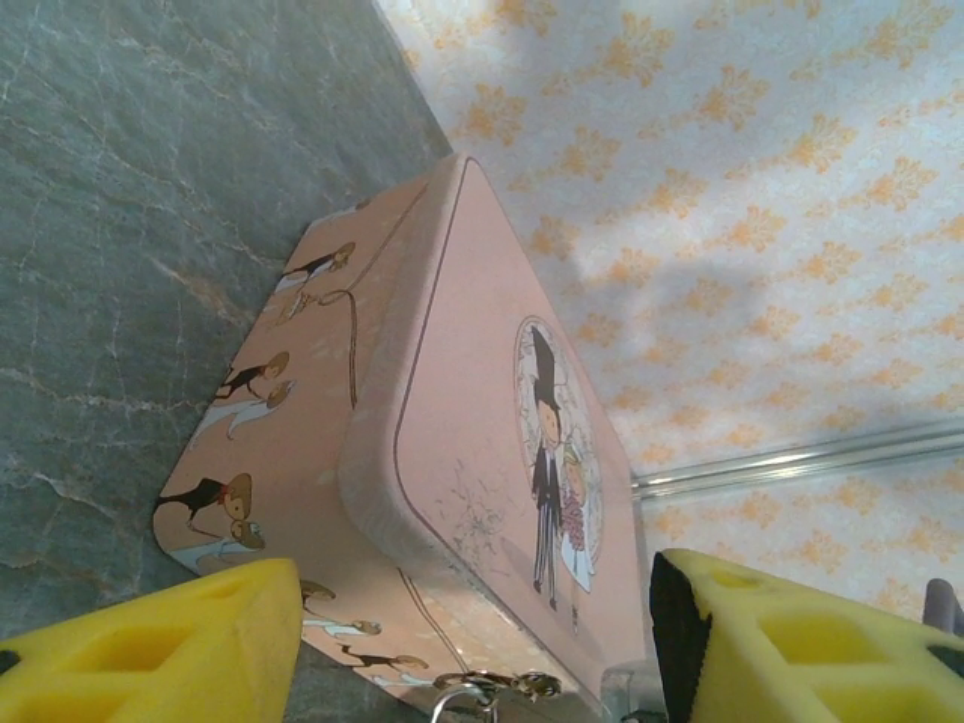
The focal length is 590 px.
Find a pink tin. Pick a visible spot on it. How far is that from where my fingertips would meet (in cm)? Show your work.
Where the fingertips would meet: pixel (482, 582), depth ≈ 9.4 cm
Pink tin: pixel (407, 437), depth ≈ 14.5 cm
Ahead = object depth - fingertip depth = 14.5 - 9.4 = 5.1 cm
Right of the fingertips ≈ -1.8 cm
Down from the fingertips ≈ -1.6 cm
Straight-line distance = √(ahead² + right² + down²) = √(5.1² + (-1.8)² + (-1.6)²) = 5.6 cm
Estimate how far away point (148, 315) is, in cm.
18.8
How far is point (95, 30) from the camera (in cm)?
19.7
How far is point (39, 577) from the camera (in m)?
0.142
